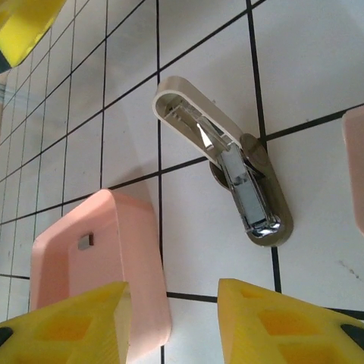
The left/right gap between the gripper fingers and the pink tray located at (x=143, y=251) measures 0.020 m to the left.
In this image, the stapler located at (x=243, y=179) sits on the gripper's right.
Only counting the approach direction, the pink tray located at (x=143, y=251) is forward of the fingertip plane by 0.114 m.
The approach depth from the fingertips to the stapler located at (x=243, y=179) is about 0.090 m.
